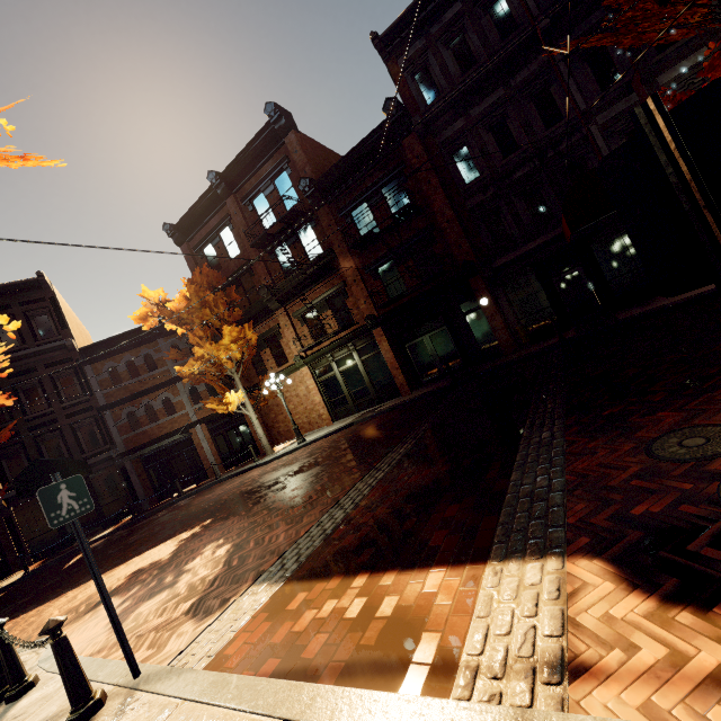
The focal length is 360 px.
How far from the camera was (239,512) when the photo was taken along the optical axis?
30.2ft

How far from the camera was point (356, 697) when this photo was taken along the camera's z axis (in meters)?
2.09

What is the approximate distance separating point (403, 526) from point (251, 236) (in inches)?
693

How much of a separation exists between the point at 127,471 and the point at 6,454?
552 cm

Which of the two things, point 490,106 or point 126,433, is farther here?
point 126,433

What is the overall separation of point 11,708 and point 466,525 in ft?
17.4

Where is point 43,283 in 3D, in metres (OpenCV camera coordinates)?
(-17.77, -4.32, 20.20)

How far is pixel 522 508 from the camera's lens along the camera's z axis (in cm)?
354

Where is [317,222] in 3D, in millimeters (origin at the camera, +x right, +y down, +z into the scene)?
(-2181, -6938, 18125)

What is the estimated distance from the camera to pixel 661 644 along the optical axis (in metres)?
1.80

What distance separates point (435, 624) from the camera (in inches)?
101

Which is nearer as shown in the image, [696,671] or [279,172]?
[696,671]

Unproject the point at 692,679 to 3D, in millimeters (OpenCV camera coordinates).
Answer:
(1478, 1422, 1605)

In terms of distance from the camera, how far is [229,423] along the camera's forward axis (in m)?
21.7

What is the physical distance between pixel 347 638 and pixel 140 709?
1.78 metres

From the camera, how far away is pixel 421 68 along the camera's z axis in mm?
14969

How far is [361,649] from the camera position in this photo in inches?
105

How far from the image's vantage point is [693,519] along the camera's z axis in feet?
8.13

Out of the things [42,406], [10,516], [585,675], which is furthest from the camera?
[42,406]

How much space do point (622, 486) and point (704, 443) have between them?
2.85 feet

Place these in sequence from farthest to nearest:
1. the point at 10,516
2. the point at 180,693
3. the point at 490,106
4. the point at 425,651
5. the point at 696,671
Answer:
the point at 10,516
the point at 490,106
the point at 180,693
the point at 425,651
the point at 696,671

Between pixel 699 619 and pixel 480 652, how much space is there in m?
1.16

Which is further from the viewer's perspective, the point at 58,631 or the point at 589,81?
the point at 589,81
